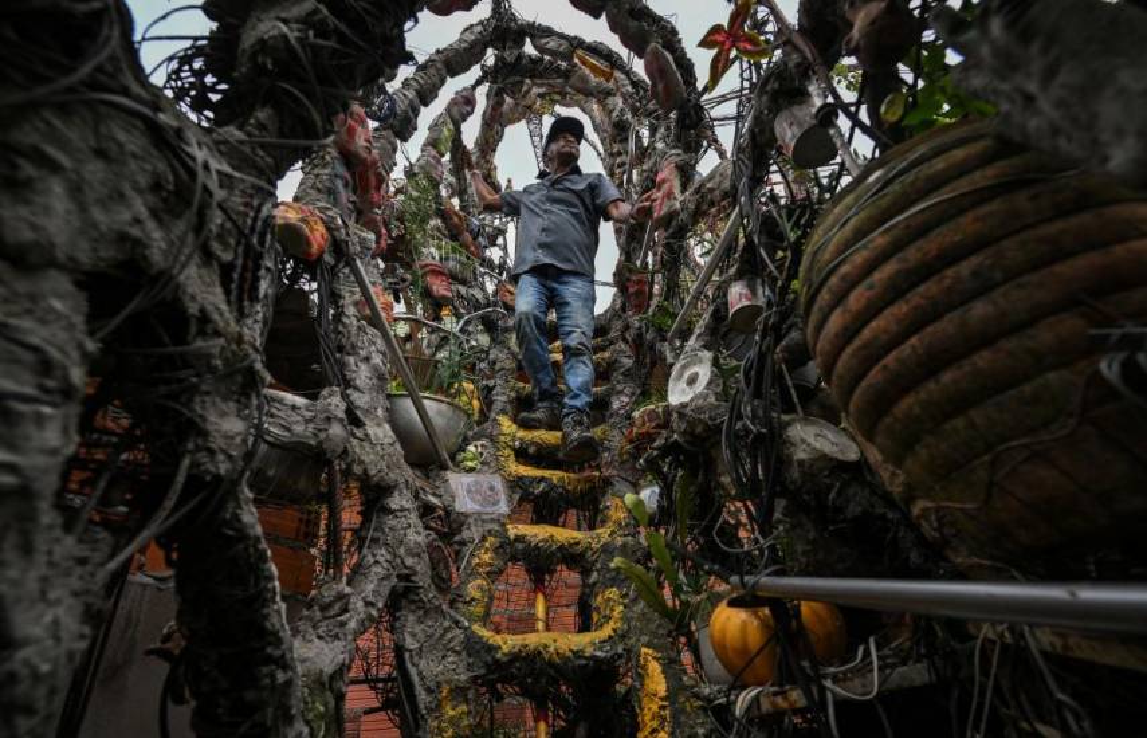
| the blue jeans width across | 0.38 m |
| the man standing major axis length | 1.79 m |
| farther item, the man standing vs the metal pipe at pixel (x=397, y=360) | the man standing |
